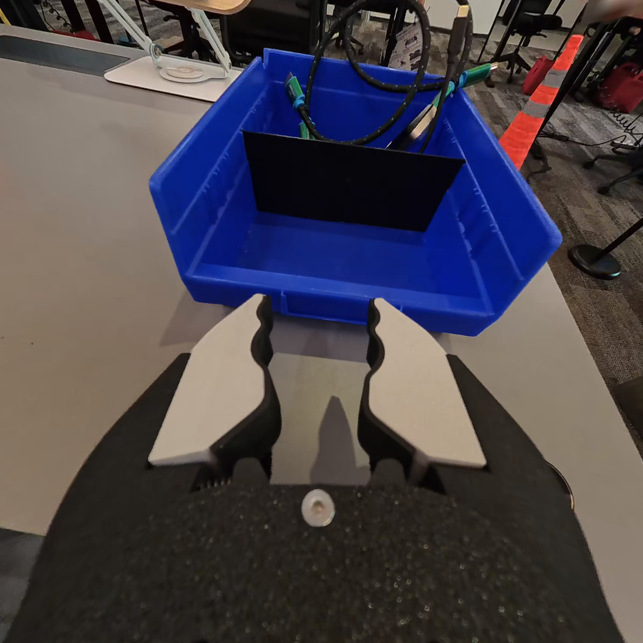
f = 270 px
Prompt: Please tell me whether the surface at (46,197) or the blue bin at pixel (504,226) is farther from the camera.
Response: The surface at (46,197).

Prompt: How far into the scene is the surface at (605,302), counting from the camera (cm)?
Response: 126.2cm.

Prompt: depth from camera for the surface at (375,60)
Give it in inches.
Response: 127.3in.

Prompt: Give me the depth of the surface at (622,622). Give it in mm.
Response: 134mm.

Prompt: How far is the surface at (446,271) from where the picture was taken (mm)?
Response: 235mm.

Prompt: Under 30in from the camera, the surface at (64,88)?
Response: Yes.

